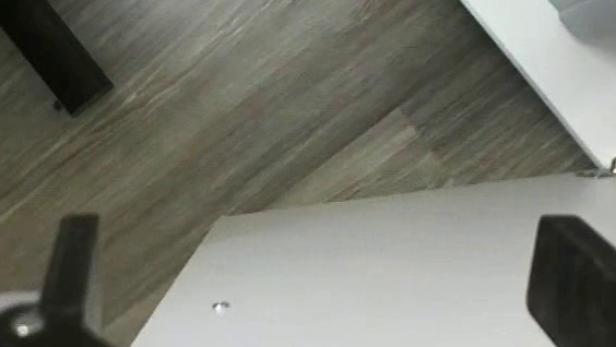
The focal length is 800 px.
[request] Please estimate how far the spot at (101, 58) lies from the spot at (505, 109). In m, please. Return JSON.
[reply] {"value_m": 0.60}
[request] How far is the spot at (197, 231) away from the spot at (433, 114)? In m, please. Return JSON.
[reply] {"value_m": 0.39}
[request] How far back from the lens is the spot at (197, 231)? In m, please. Return JSON.
[reply] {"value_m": 1.20}
[request] How far is the spot at (400, 150) from where the picture was taken? In m, please. Return JSON.
[reply] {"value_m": 1.22}
[request] What's the depth of the spot at (505, 109) in this frame? In m, please. Return JSON.
[reply] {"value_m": 1.23}
